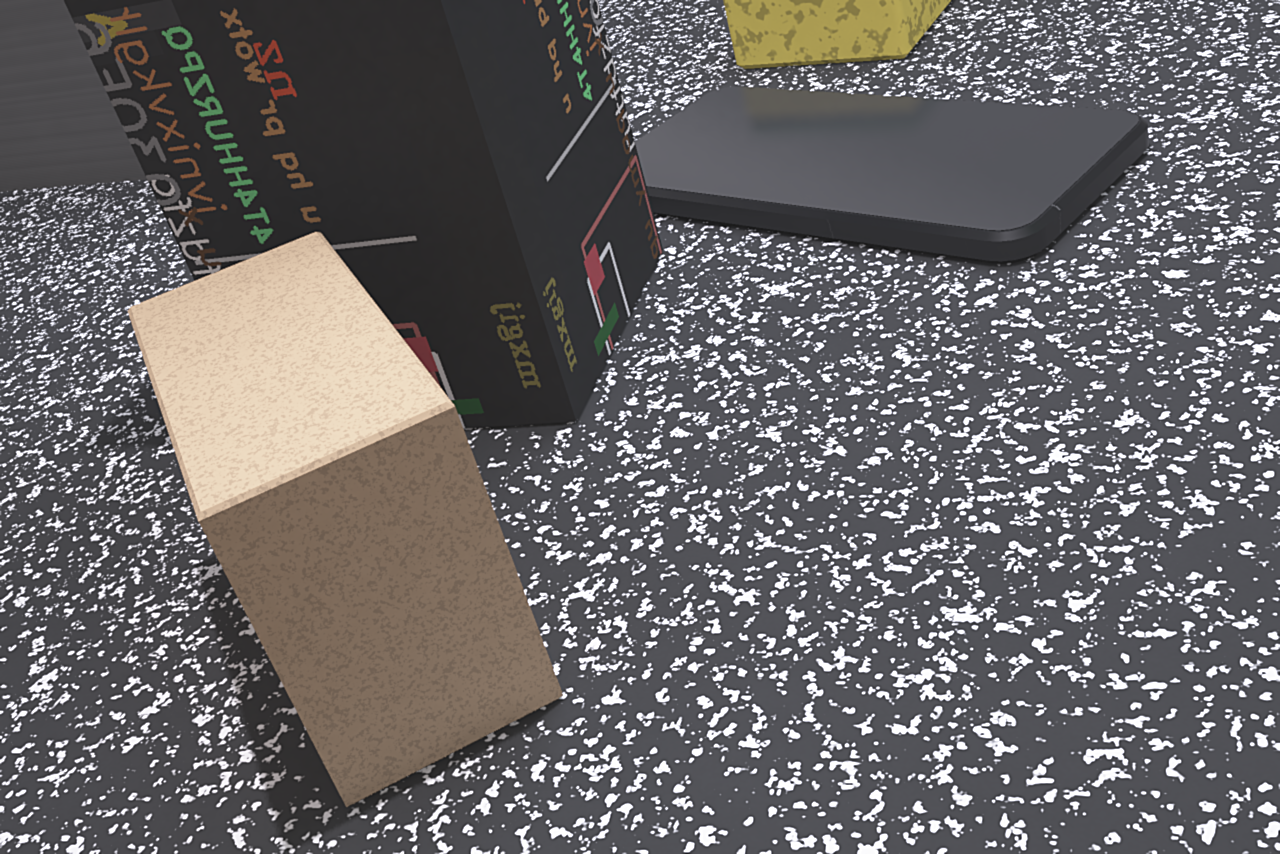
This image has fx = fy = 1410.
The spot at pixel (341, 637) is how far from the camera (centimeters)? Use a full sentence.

By my estimate, the spot at pixel (341, 637) is 21.0 centimetres from the camera.

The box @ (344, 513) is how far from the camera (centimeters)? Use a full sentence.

By my estimate, the box @ (344, 513) is 20.1 centimetres from the camera.

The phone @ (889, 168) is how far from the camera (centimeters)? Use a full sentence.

By my estimate, the phone @ (889, 168) is 35.3 centimetres from the camera.

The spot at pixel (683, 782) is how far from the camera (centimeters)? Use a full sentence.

By my estimate, the spot at pixel (683, 782) is 21.1 centimetres from the camera.

